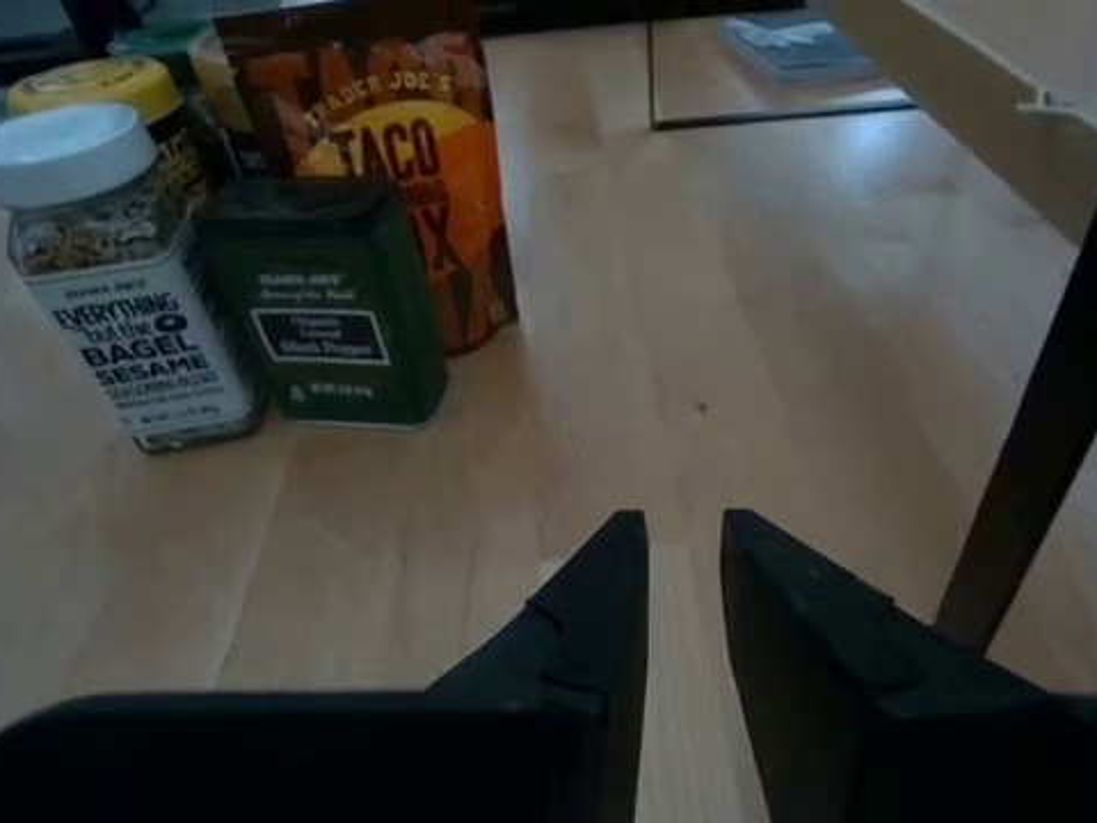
Query: The white-lidded jar — how wide is it in reality, in cm? Return JSON.
Result: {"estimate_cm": 4.6}
Query: In the real world, how long is the white-lidded jar, in cm? Return JSON.
Result: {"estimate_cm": 11.0}
Query: Let me know the depth of the white-lidded jar. [cm] Return JSON.
Result: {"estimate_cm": 19.5}
